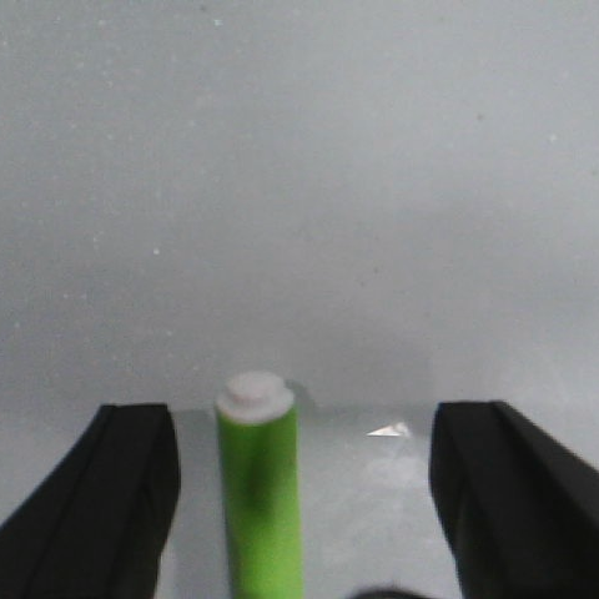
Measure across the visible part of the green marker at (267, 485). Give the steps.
True size ≈ 1.5 cm
Opposite edges: (224, 487), (297, 484)
Apparent size = √((297 − 224)² + (487 − 484)²) = 73 px
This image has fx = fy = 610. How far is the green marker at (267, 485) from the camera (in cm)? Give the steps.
Distance from the camera = focal length × true size / apparent size = 610 × 1.5 / 73 = 12.5 cm
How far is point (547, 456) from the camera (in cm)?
8.9
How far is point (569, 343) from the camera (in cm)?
12.8
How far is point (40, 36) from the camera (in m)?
0.114
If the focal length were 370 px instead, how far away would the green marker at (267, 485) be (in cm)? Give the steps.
Distance from the camera = focal length × true size / apparent size = 370 × 1.5 / 73 = 7.6 cm
